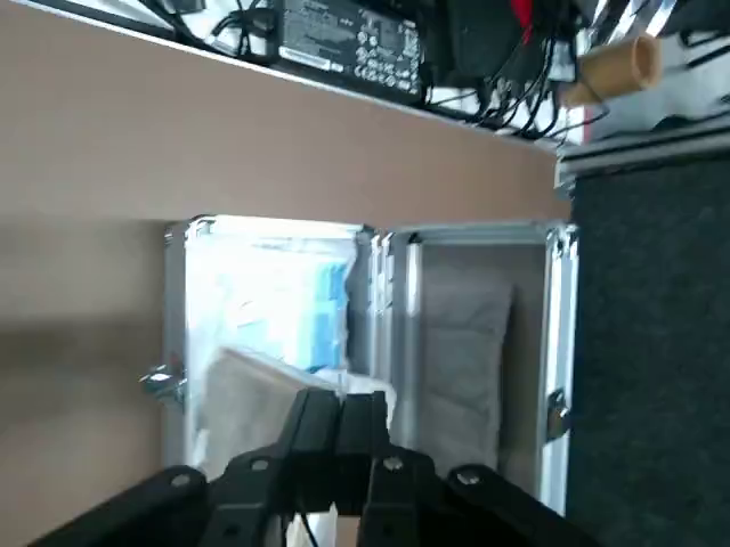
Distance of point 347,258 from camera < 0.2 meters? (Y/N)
N
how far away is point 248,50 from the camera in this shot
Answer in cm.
The camera is 44.8 centimeters from point 248,50.
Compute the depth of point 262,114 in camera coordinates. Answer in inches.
That's 17.9 inches.
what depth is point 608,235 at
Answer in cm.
Around 75.6 centimeters.
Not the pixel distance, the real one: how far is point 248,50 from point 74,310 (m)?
I get 0.300 meters.
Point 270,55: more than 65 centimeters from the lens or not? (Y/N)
N
